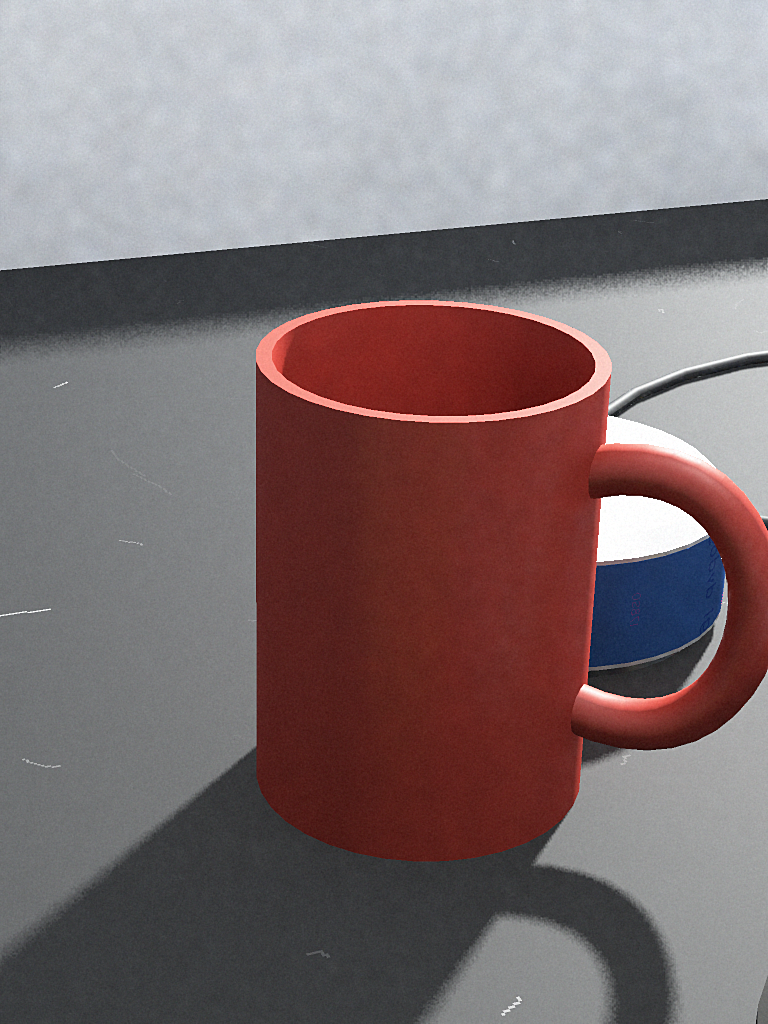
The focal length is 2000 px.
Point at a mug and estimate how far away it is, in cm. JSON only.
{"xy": [457, 576], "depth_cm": 35.8}
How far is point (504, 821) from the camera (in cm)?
38.3
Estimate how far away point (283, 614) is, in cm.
37.6
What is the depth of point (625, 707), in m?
0.386
